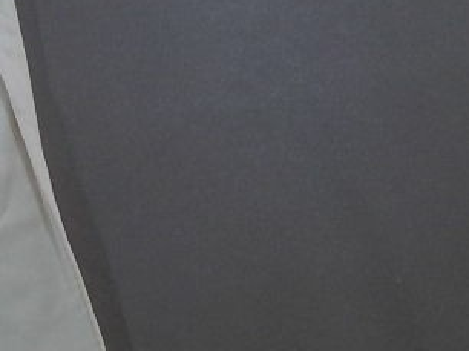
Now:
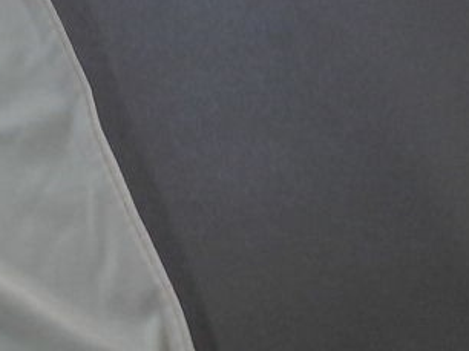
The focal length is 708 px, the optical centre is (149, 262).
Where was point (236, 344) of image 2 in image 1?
out of view
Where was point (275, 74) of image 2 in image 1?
[254, 337]
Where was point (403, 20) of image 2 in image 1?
[361, 298]
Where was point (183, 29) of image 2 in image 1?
[183, 290]
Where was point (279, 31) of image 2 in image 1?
[260, 299]
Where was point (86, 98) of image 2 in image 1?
[102, 348]
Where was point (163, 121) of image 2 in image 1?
out of view
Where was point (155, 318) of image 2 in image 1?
out of view
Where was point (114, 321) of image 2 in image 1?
out of view
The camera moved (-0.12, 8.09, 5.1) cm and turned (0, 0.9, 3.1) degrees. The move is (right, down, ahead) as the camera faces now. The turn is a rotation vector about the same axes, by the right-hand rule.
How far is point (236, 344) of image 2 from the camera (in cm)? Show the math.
Same point in image 1: out of view, so can't triangulate
Depth by eye: about 18.4 cm
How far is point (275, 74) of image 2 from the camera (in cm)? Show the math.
Same point in image 1: (254, 337)
Lens distortion: small
Corrected for the turn = (254, 337) rotated by (0, -0.9, -3.1) degrees = (247, 331)
Parallax in y = 331 - 74 = 257 px
Pixels from centre = 331 - 262 = 69 px
Depth = (focal length * move down - pixels from centre * move ahead) / parallax = (708 * 8.09 - 69 * 5.1) / 257 = (5727.72 - 351.9) / 257 = 5375.82 / 257 = 20.9 cm
